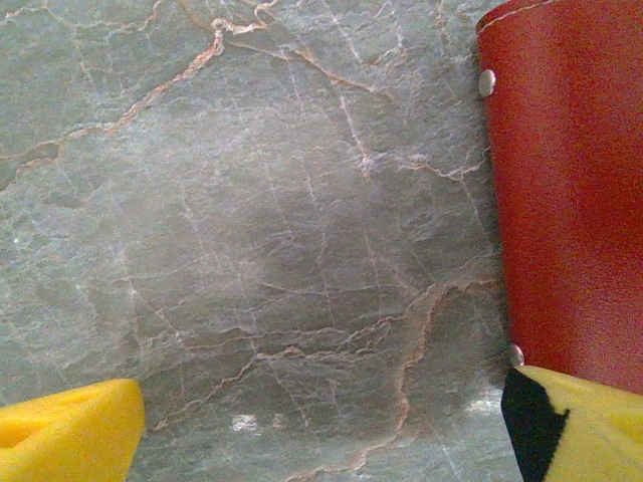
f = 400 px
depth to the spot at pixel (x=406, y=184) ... 11cm
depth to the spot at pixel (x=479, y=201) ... 11cm
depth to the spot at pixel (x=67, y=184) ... 11cm
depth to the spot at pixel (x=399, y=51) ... 11cm
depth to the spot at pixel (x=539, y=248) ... 10cm
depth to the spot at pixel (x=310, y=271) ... 11cm
